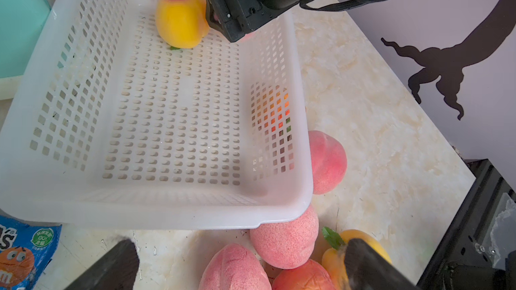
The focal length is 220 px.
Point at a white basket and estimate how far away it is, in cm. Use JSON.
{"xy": [147, 136], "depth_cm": 29.0}
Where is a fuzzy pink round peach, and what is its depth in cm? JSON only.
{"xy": [234, 289], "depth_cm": 20.5}
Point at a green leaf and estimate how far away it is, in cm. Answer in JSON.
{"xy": [330, 235], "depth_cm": 30.2}
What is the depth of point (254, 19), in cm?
23.0
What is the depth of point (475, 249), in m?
0.396
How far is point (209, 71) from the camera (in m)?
0.360
